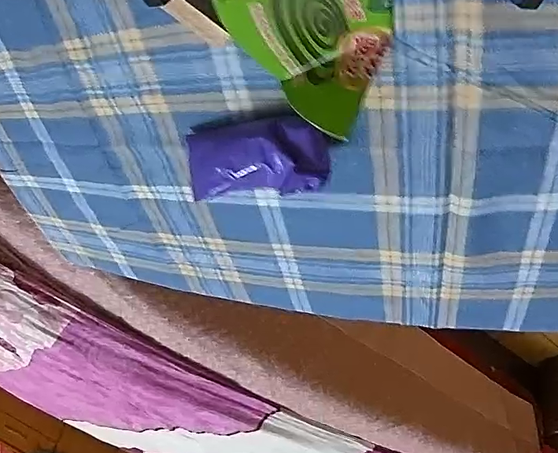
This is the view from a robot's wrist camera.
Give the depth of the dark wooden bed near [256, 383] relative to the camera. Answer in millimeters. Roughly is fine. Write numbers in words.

eight hundred seventy-three millimetres

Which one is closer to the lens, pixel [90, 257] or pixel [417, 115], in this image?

pixel [417, 115]

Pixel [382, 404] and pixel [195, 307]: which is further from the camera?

pixel [382, 404]

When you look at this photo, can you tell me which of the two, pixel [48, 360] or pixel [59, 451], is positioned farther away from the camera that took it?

pixel [59, 451]

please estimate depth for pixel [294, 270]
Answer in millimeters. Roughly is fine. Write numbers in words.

three hundred twenty-seven millimetres

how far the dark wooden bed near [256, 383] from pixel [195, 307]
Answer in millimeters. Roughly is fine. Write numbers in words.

one hundred ninety-nine millimetres

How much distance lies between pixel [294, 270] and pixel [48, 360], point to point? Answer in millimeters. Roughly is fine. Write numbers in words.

nine hundred twenty-nine millimetres

